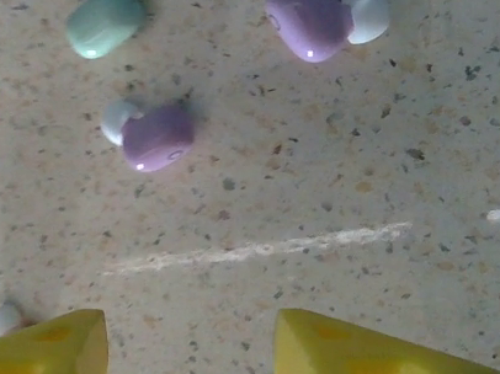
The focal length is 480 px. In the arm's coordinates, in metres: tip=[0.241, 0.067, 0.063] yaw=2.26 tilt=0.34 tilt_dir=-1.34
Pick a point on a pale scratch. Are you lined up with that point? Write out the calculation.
Pale scratch: at (256, 251)
Where the gripper would land: (245, 219)
Gap right in the image ≈ 0.003 m
Gap up in the image ≈ -0.010 m
Image right, in the arm's axes = (cos(yaw), sin(yaw)) = (cos(2.26), sin(2.26)) = (-0.636, 0.772)
Image up, in the arm's axes = (-sin(yaw), cos(yaw)) = (-0.772, -0.636)
Move = gap right · image right + gap up · image up = 0.003 · (-0.636, 0.772) + (-0.010) · (-0.772, -0.636) = (0.006, 0.009) m
New position = tip + move = (0.241, 0.067) + (0.006, 0.009) = (0.247, 0.076) m
Distance to move = √(0.006² + 0.009²) = 0.011 m
Lined up (within 0.02 m)? 0.011 < 0.02, so yes
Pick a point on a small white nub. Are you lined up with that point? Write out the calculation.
Small white nub: at (5, 319)
Where the gripper would land: (245, 219)
Gap right in the image ≈ -0.090 m
Gap up in the image ≈ -0.053 m
Image right, in the arm's axes = (cos(yaw), sin(yaw)) = (cos(2.26), sin(2.26)) = (-0.636, 0.772)
Image up, in the arm's axes = (-sin(yaw), cos(yaw)) = (-0.772, -0.636)
Move = gap right · image right + gap up · image up = -0.090 · (-0.636, 0.772) + (-0.053) · (-0.772, -0.636) = (0.098, -0.036) m
New position = tip + move = (0.241, 0.067) + (0.098, -0.036) = (0.339, 0.031) m
Distance to move = √(0.098² + (-0.036)²) = 0.104 m
Lined up (within 0.02 m)? 0.104 ≥ 0.02, so no
